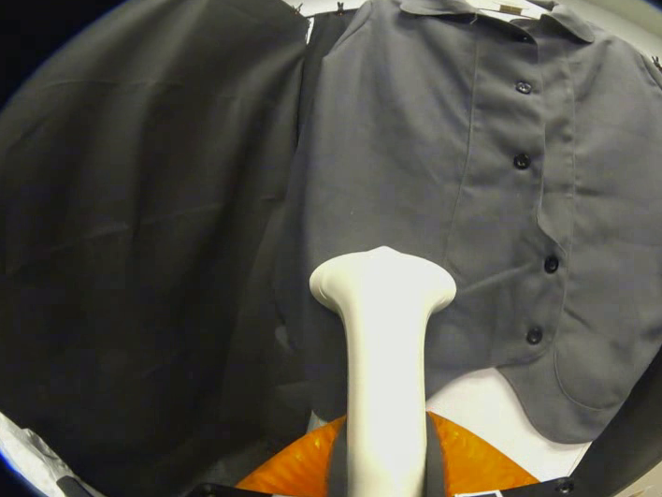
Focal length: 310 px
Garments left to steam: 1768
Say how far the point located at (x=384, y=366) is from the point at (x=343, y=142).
~22.2 centimeters

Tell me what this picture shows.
A grey button-front garment hangs beside a piece of dark fabric, with a white T-shaped object and orange gripper parts in the foreground.

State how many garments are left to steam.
1768 garments

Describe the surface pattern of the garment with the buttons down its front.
plain, no print

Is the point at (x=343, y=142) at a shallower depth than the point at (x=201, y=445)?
Yes.

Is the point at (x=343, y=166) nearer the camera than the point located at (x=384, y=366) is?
No.

